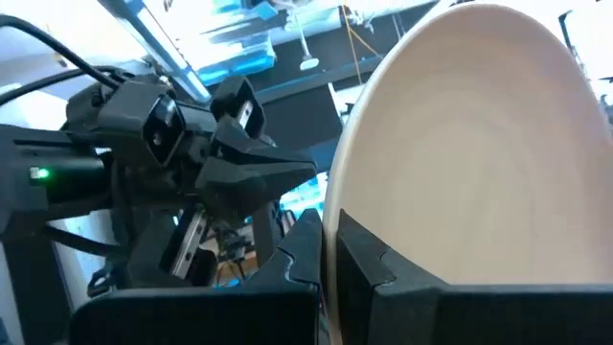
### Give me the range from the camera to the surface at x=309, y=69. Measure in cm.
~447.1 cm.

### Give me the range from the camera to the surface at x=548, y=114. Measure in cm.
~16.8 cm.

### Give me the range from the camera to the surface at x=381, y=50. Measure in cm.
~447.9 cm.

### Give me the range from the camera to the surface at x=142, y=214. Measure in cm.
~23.7 cm.

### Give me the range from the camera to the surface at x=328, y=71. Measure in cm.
~445.6 cm.

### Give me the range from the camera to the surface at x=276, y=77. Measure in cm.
~446.3 cm.

